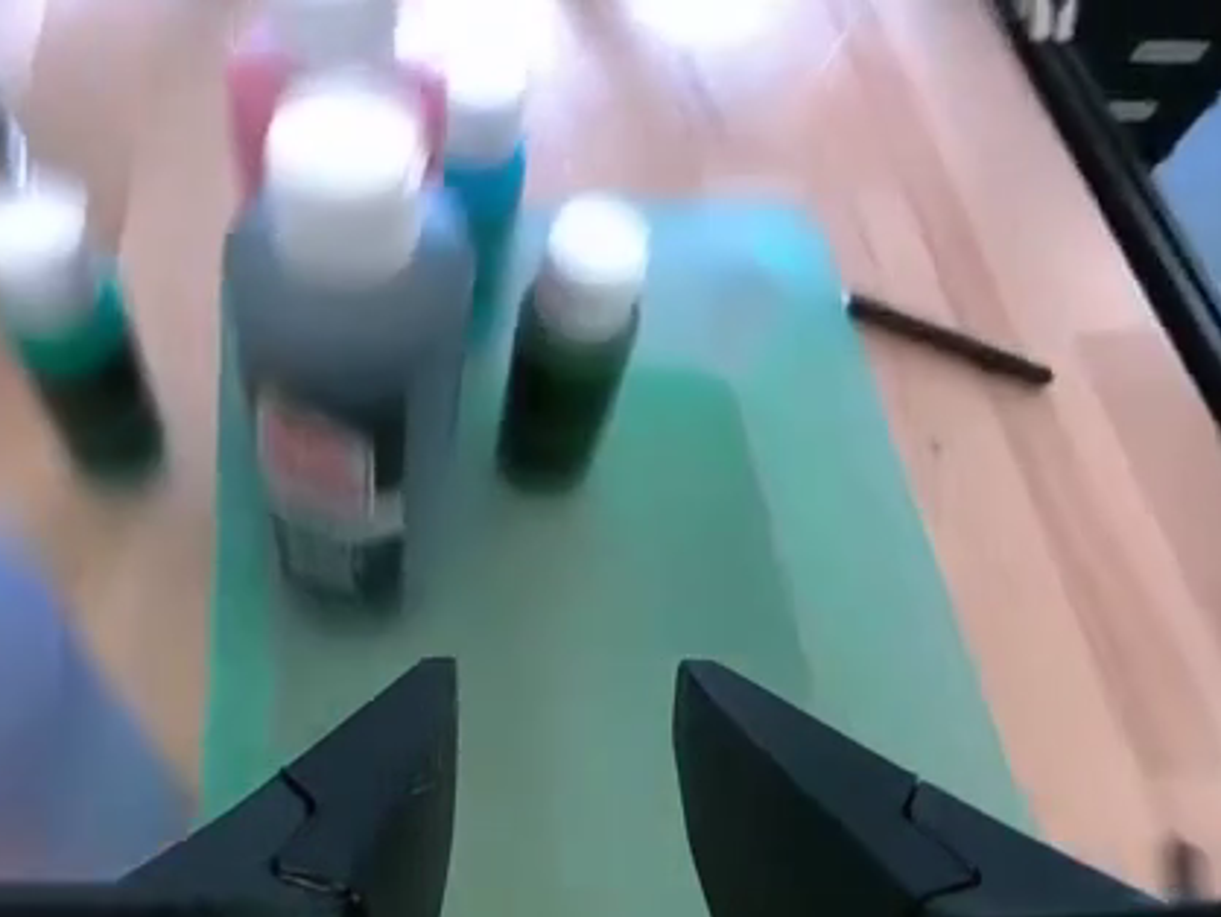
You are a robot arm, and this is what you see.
how wide would u say the small green bottle located at column 579, row 311 is
Roughly is fine. Reply in plain English.
Answer:
Probably around 32 mm.
The white cap located at column 346, row 159 and the small green bottle located at column 579, row 311: which of them is farther from the lens? Reply in plain English.
Answer:
I think the small green bottle.
How much is the width of the white cap located at column 346, row 159? Roughly is fine. Reply in plain English.
Answer:
The white cap located at column 346, row 159: about 27 mm.
